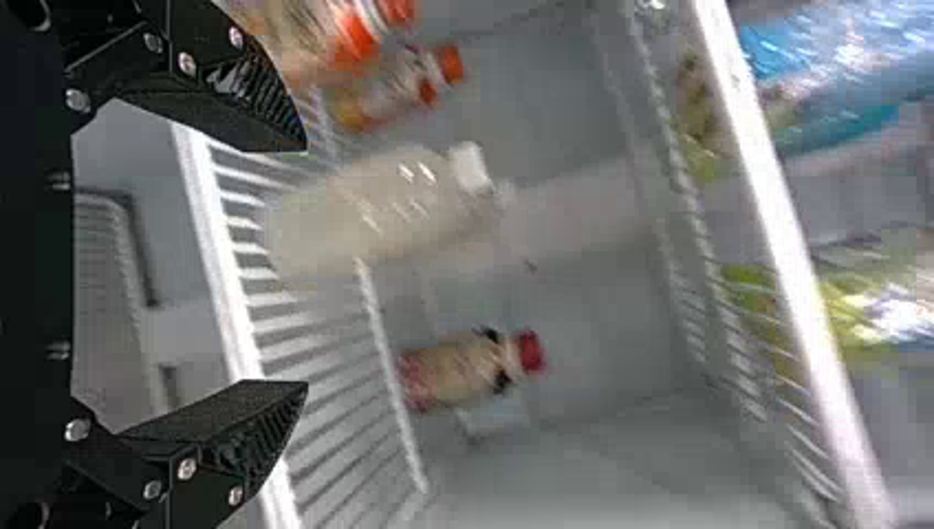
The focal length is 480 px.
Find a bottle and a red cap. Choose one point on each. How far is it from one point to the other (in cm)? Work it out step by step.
Bottle: at (406, 87), depth ~ 44.1 cm
Red cap: at (527, 338), depth ~ 41.8 cm
Offset across the image ~ 25.3 cm
Depth offset = 44.1 - 41.8 = 2.3 cm
Total distance = sqrt(offset across the image**2 + depth offset**2) = sqrt(25.3**2 + 2.3**2) = 25.4 cm
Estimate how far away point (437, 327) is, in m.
0.598
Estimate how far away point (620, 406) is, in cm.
53.3
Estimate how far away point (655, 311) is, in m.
0.543
